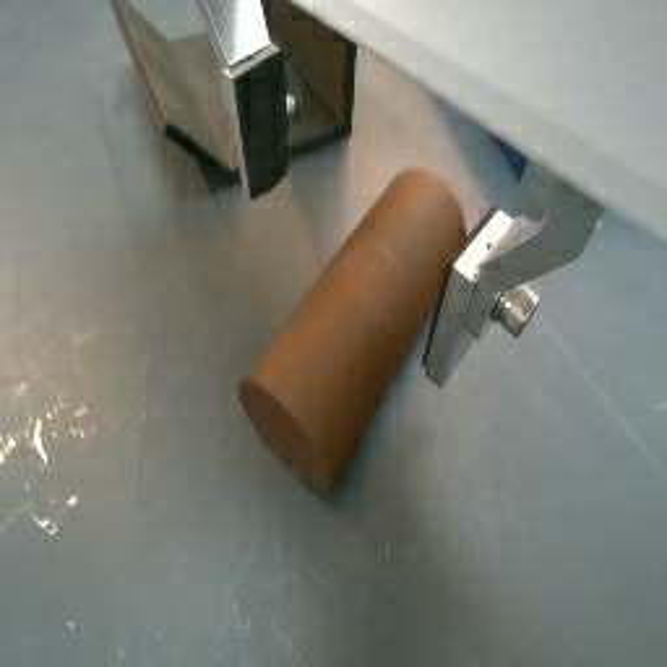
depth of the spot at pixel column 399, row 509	14.7 cm
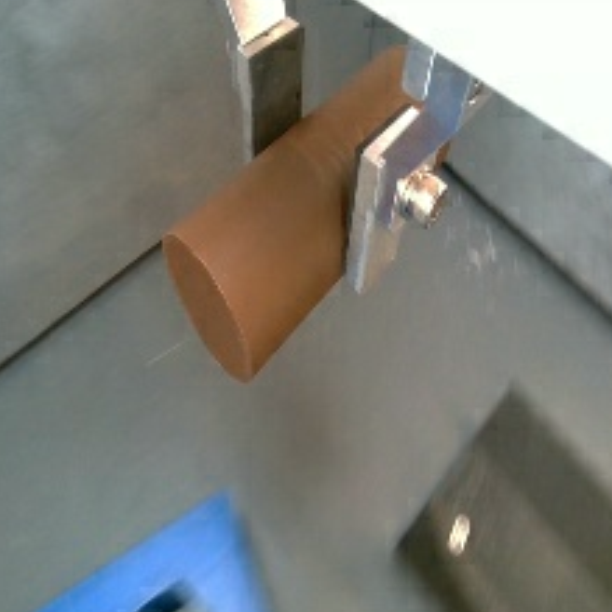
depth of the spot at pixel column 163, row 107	34.9 cm
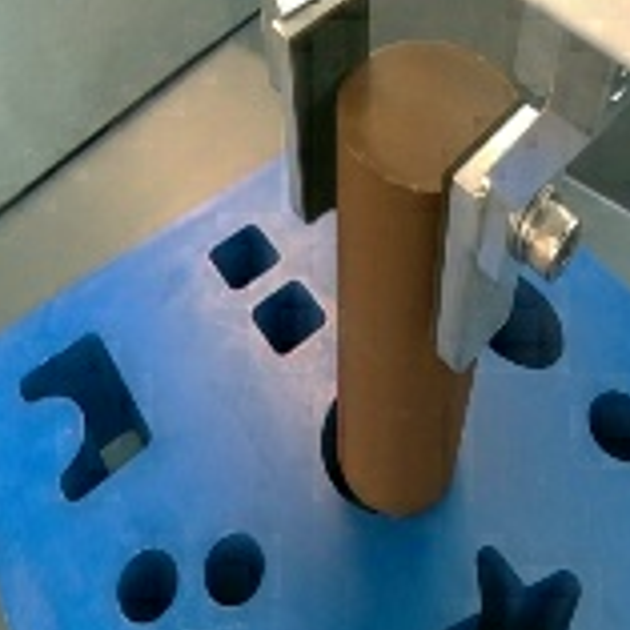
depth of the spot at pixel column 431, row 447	17.3 cm
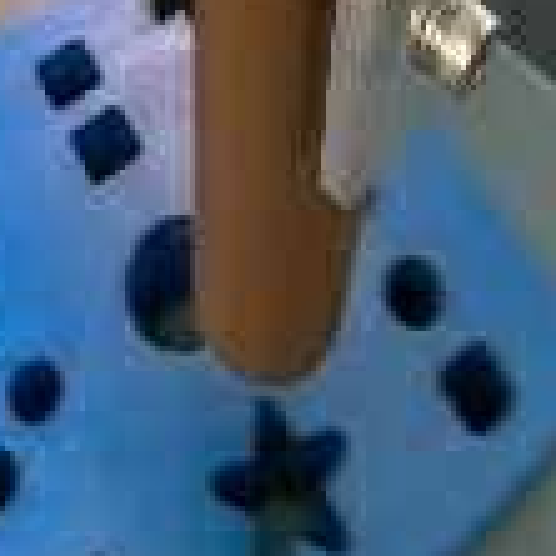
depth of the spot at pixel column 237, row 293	17.0 cm
